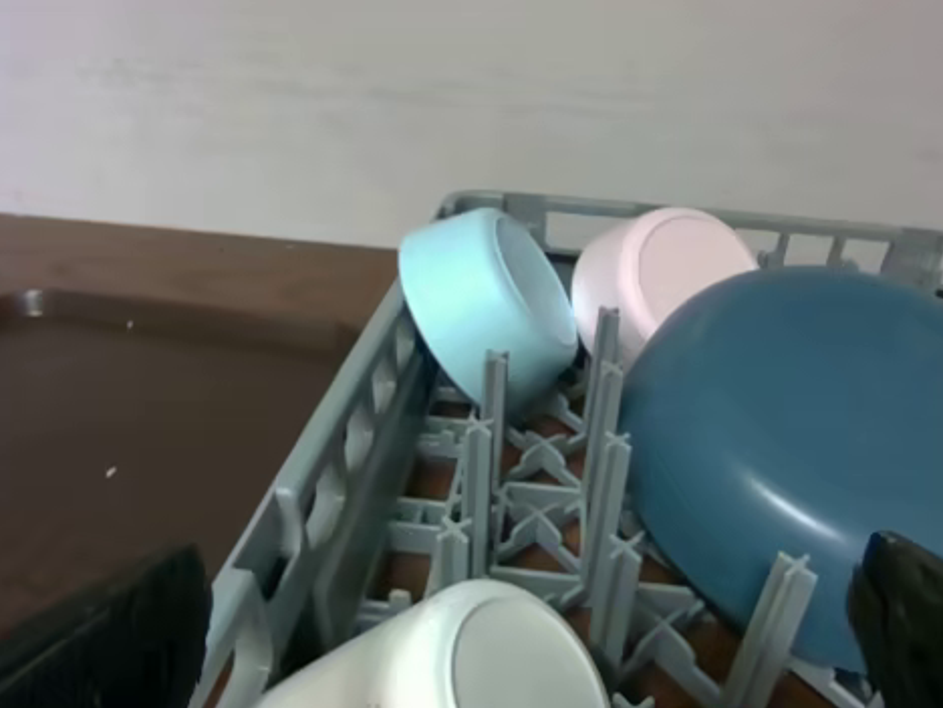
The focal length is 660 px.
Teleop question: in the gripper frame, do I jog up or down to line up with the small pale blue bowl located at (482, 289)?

You'd move down.

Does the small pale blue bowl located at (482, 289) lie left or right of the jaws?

Going by the photo, left.

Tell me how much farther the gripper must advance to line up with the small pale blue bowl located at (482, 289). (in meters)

Around 0.233 m forward.

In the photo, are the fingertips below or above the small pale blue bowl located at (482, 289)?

The fingertips appear below the small pale blue bowl located at (482, 289) in the photo.

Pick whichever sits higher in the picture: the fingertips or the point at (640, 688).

The fingertips are higher in the picture.

